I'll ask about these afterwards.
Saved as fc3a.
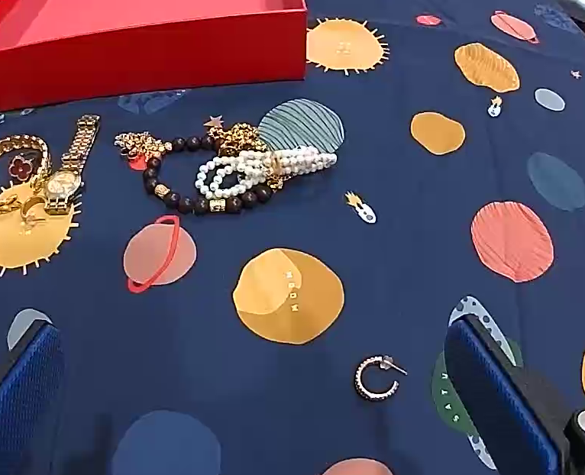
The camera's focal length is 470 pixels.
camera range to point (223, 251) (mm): 220
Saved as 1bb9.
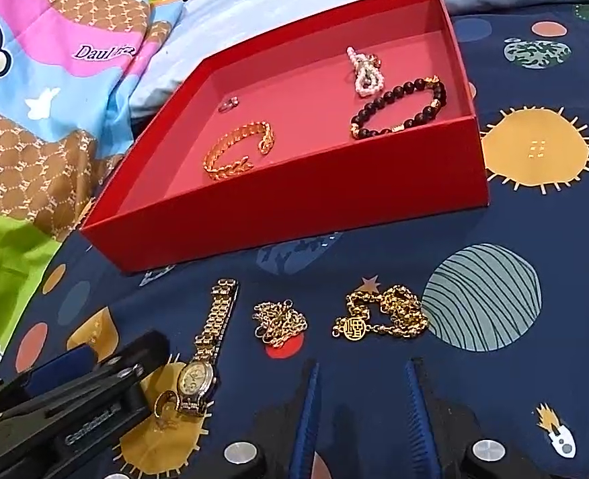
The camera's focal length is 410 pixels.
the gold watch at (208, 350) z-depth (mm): 202
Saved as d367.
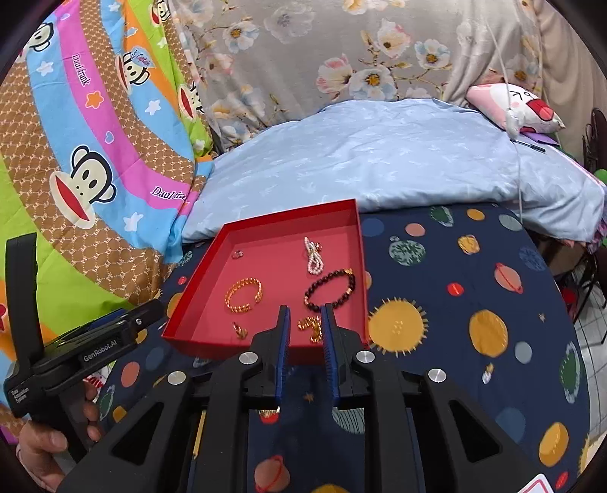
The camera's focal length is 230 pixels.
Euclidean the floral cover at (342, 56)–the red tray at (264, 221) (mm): 912
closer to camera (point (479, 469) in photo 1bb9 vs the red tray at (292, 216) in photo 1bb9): point (479, 469) in photo 1bb9
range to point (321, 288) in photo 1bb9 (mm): 195
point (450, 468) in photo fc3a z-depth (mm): 162
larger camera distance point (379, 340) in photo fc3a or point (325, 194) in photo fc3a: point (325, 194) in photo fc3a
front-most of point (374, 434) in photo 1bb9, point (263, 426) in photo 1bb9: point (263, 426) in photo 1bb9
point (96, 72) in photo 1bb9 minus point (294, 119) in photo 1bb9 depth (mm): 224
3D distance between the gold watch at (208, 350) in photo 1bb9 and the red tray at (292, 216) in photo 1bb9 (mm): 79
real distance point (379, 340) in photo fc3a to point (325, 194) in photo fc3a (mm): 83
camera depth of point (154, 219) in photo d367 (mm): 494
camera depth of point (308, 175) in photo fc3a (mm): 248
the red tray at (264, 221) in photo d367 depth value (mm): 405
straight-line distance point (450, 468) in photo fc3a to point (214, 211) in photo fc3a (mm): 160
